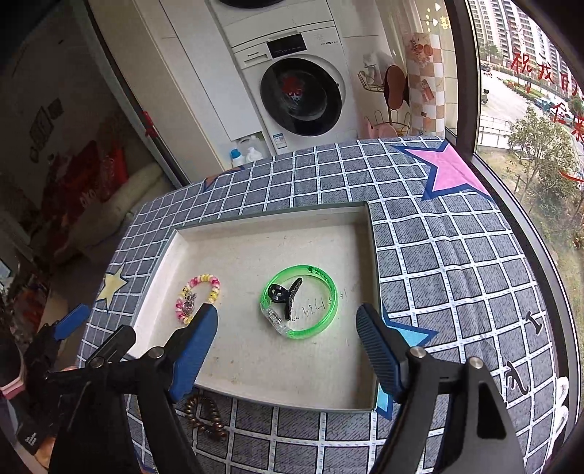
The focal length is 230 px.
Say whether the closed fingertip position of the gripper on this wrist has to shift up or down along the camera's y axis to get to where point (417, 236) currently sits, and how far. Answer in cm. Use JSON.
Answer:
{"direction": "up", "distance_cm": 5.1}

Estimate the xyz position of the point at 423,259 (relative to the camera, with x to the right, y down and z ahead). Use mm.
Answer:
(145, 11, 205)

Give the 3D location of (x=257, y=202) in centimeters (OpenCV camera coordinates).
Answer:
(-4.6, -7.4, 35.6)

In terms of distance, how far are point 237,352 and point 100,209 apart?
1.429 metres

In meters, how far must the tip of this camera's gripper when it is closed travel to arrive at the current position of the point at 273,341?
0.092

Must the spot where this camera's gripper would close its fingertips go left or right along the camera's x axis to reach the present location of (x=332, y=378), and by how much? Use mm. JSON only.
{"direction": "right", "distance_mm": 38}

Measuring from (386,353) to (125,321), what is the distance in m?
0.382

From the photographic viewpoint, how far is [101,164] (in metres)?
1.217

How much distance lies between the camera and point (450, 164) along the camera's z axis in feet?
0.909

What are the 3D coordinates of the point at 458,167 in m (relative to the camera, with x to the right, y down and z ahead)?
(0.282, -0.132, 0.267)

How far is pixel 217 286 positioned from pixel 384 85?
117.2cm

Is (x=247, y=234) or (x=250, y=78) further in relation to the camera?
(x=250, y=78)

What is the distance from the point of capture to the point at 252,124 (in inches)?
49.94

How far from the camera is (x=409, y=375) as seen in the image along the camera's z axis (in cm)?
6.1

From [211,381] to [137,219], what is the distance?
48.2 centimetres

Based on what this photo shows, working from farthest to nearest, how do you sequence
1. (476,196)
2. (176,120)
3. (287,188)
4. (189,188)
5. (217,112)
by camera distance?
(217,112)
(176,120)
(189,188)
(287,188)
(476,196)

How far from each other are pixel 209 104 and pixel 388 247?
140.8 cm

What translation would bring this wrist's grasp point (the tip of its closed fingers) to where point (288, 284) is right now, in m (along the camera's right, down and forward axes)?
(0.001, 0.000, 0.100)

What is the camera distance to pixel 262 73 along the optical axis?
971 millimetres

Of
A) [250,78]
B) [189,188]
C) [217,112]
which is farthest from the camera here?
[217,112]

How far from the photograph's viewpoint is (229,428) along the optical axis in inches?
6.27

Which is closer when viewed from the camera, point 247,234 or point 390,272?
point 390,272

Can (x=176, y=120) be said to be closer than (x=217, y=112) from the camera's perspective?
Yes

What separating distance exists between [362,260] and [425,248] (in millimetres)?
74

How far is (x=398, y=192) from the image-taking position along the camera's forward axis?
275mm

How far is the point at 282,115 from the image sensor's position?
115.1 cm

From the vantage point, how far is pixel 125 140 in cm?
117.6
